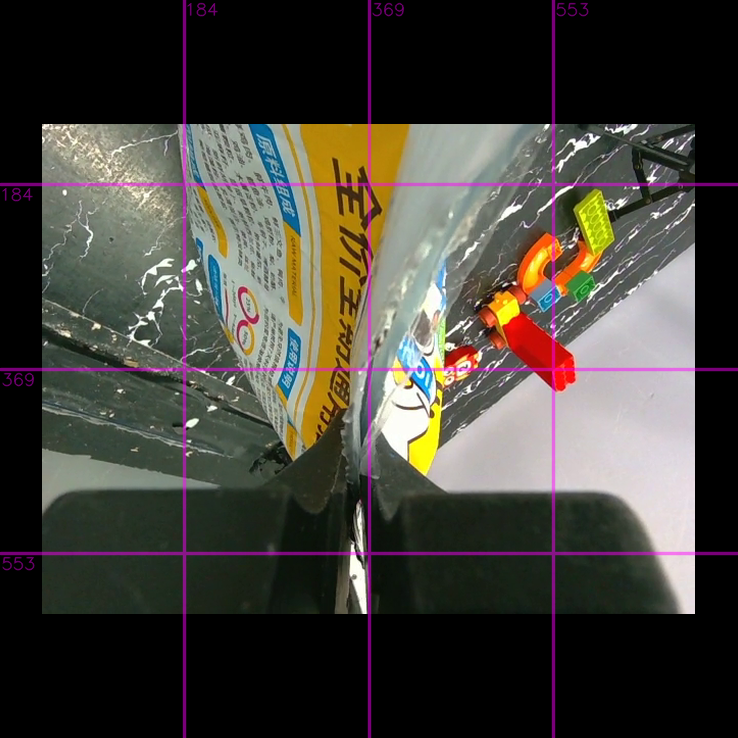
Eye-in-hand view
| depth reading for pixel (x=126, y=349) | 36 cm |
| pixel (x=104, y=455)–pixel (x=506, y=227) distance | 52 cm |
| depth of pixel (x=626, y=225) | 56 cm |
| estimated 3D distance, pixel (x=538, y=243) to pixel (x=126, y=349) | 48 cm |
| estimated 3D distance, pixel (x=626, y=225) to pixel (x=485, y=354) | 27 cm |
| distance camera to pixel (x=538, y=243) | 50 cm |
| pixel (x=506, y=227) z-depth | 46 cm |
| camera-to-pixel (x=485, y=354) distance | 63 cm |
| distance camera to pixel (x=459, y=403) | 71 cm |
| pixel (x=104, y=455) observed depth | 43 cm |
